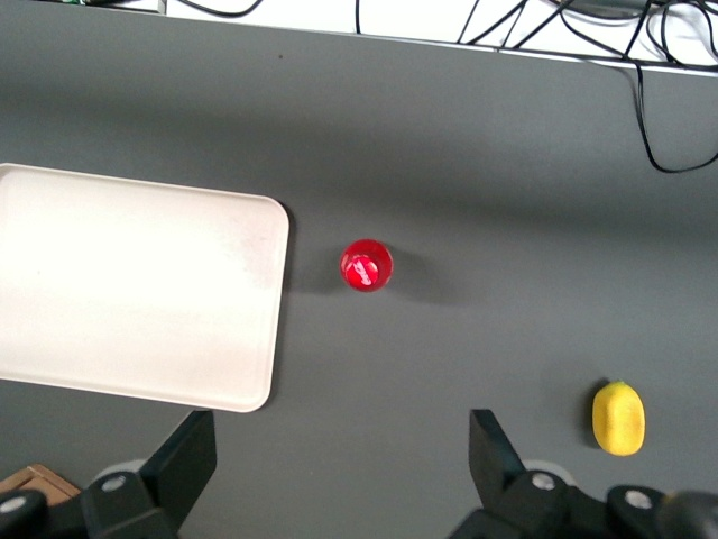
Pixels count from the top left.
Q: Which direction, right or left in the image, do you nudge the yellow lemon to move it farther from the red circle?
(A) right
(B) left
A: (A) right
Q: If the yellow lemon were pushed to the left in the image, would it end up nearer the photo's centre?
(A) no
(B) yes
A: (B) yes
